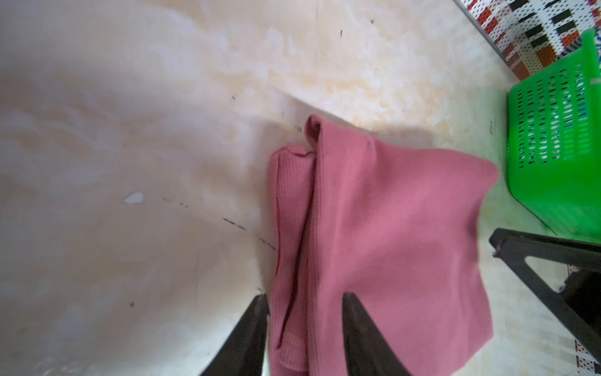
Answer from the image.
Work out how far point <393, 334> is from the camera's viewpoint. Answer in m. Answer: Depth: 0.140 m.
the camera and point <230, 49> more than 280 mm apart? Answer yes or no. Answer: No
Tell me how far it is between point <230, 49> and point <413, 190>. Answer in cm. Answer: Estimated: 15.2 cm.
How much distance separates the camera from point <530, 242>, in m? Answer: It's 0.150 m away.
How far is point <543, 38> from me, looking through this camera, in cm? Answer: Its depth is about 41.1 cm.
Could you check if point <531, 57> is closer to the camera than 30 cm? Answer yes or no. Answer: No
